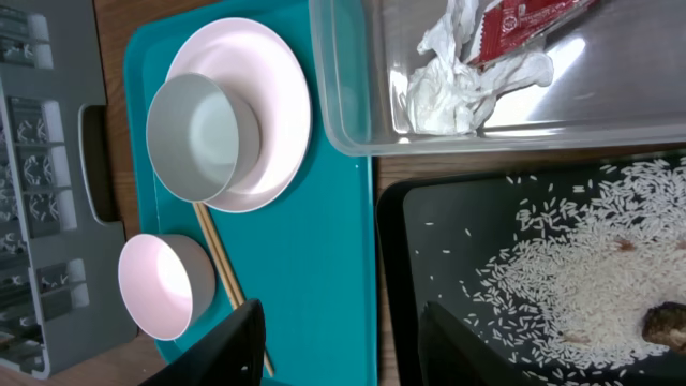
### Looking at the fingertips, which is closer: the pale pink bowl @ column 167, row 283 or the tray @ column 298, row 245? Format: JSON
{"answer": "tray"}

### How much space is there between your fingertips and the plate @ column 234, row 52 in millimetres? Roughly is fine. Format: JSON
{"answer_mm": 323}

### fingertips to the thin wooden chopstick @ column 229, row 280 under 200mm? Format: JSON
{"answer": false}

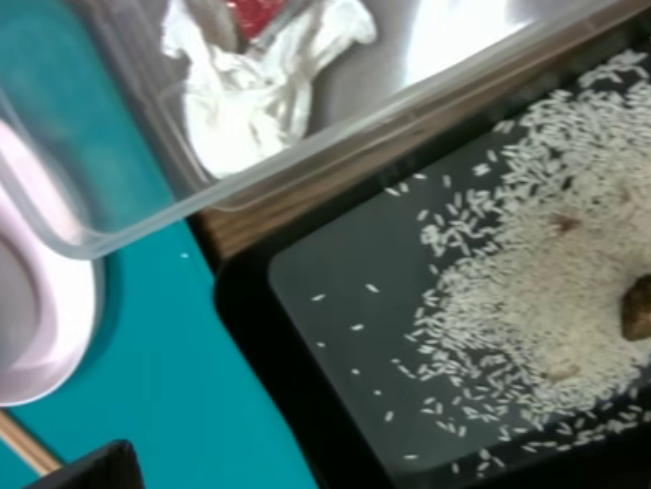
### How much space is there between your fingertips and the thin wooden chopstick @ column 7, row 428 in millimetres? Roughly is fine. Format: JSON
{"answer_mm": 376}

